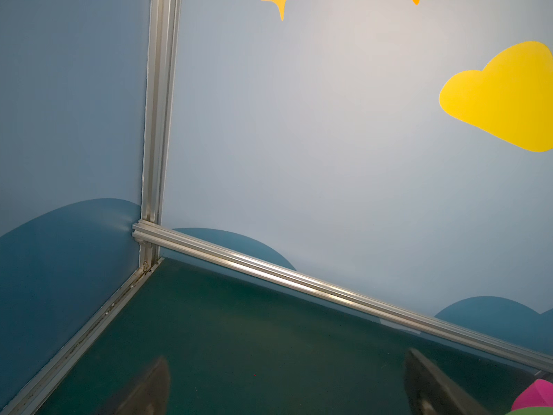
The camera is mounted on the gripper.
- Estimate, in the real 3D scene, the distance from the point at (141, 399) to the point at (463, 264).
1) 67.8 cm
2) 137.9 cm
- 1)
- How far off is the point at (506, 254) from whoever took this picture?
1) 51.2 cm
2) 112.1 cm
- 1)
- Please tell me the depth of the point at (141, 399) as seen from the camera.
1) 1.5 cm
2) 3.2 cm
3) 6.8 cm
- 3)
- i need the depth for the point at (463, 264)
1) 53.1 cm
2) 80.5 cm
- 1)
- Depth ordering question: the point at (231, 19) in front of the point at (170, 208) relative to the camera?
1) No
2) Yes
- 2)
